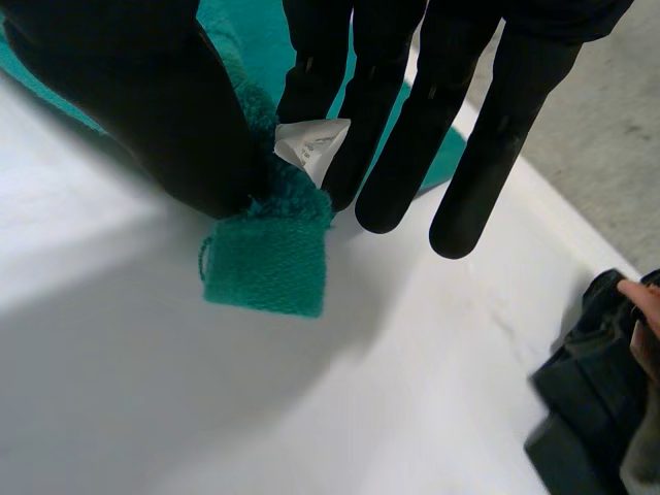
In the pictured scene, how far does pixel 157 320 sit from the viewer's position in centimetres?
12.1

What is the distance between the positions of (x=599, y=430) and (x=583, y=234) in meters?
0.35

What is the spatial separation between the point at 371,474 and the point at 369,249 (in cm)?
10.3

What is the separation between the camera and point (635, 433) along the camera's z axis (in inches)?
6.79

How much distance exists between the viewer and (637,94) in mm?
464

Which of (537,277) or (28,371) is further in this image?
(537,277)

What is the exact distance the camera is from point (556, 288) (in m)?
0.31

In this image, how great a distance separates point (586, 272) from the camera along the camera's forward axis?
0.38 meters

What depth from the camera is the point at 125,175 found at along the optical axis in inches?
5.69

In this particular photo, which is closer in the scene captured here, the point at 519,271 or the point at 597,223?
the point at 519,271

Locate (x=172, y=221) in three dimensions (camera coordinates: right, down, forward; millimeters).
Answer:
(-55, -8, 144)

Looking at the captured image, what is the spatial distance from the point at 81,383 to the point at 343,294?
0.330 feet

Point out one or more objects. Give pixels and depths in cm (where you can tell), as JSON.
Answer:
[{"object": "dark garment", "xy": [593, 414], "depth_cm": 18.3}, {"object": "white label", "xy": [315, 144]}]

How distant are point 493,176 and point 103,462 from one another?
12.5 centimetres

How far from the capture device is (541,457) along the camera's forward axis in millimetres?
175

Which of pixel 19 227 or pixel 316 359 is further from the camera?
pixel 316 359

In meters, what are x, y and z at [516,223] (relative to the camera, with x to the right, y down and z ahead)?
(0.165, -0.018, 0.352)

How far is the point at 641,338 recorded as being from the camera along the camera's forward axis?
213 millimetres
